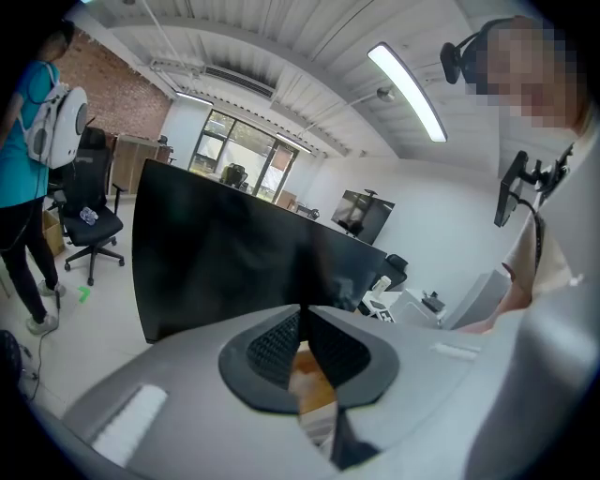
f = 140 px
Estimate how far from the lens the point at (248,127) is. Use a full sentence.
=> The estimated depth of the point at (248,127) from the camera is 13 ft.
The point at (314,152) to the monitor @ (234,253), how far? Use a full sentence.
=> The monitor @ (234,253) lies at a distance from the point at (314,152) of about 18 ft.
Given 1 ft, is the monitor @ (234,253) nearer the camera than that? Reply YES or NO.
=> YES
Give the depth of the point at (346,157) relative to the camera. Use a full sentence.
=> The distance between the lens and the point at (346,157) is 12 ft.
